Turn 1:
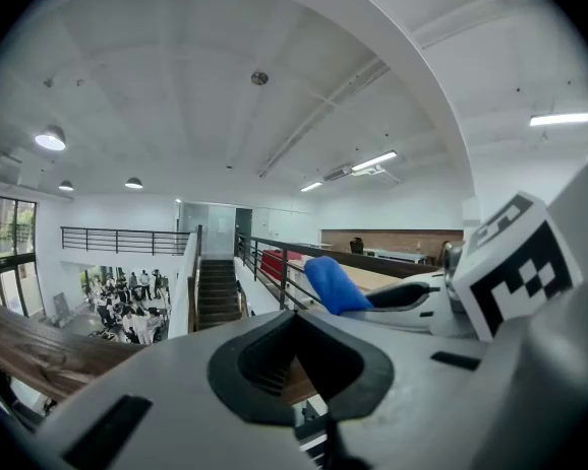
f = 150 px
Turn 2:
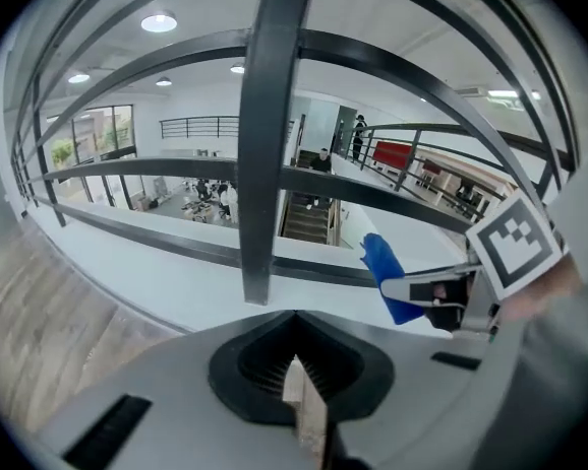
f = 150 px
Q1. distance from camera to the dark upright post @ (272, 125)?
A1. 0.5 ft

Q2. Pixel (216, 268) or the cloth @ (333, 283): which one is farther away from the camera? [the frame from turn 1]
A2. pixel (216, 268)

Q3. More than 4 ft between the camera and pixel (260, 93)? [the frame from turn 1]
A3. yes

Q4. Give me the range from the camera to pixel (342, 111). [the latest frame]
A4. 19.0 ft

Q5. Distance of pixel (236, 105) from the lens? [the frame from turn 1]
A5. 8.0 ft

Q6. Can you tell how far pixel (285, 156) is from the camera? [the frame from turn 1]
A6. 14.5 ft

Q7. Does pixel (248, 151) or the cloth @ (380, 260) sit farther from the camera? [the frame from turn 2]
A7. the cloth @ (380, 260)

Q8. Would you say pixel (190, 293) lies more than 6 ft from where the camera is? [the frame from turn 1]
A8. yes

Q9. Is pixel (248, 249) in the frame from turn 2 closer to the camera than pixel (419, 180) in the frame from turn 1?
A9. yes

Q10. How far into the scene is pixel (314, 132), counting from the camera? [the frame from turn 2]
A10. 20.8 ft

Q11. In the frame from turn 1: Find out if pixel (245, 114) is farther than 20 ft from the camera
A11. no

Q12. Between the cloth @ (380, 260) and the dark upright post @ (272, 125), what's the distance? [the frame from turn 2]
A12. 0.7 ft

